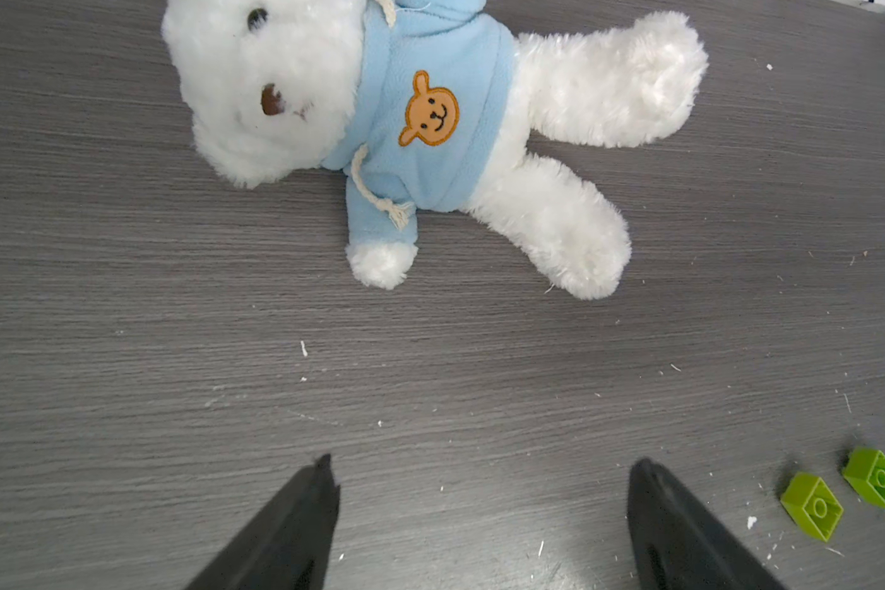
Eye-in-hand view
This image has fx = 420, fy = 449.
[request] I want to point straight at the teddy bear at (421,103). In my camera view, up or down? Answer in a sentence.
[reply] Go up.
[request] how far do the fingers have to go forward to get to the teddy bear at (421,103)
Tell me briefly.
[reply] About 18.7 centimeters, forward only.
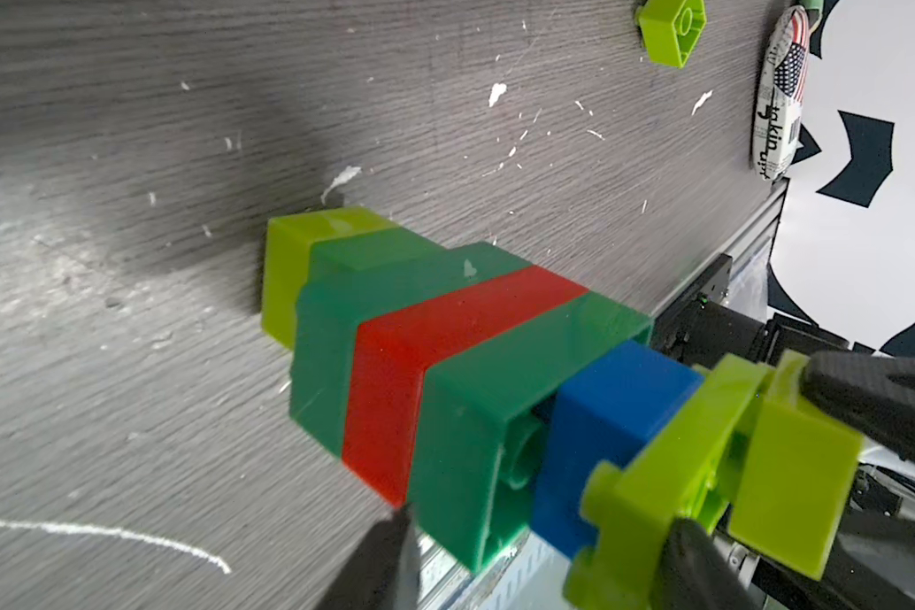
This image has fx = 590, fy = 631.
[request] I want to point straight at the green building block at (449,371). In my camera view, up or down? Answer in a sentence.
[reply] Go up.
[request] how far do the fingers have to go forward to get to the green building block at (449,371)
Tell me briefly.
[reply] About 2.5 centimeters, forward only.
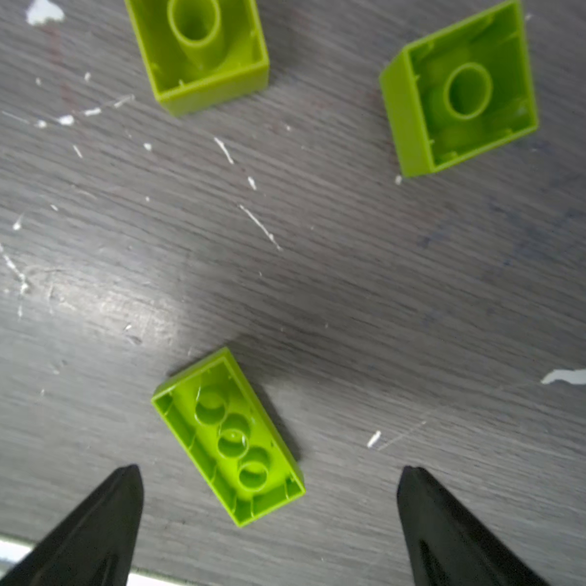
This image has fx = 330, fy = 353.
[request] how far do the fingers have to go forward to get to the oblong lime brick at (228,440)
Tell me briefly.
[reply] About 3.0 centimeters, forward only.
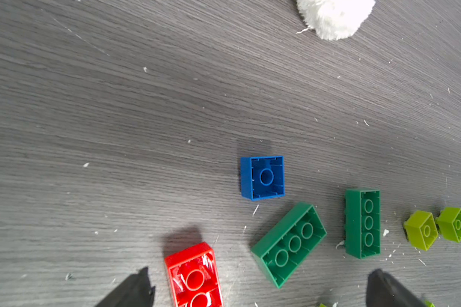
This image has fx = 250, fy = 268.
[request] how far do the fingers have to go forward to get to the red brick at (197,300)
Tell me briefly.
[reply] About 5.2 centimeters, forward only.
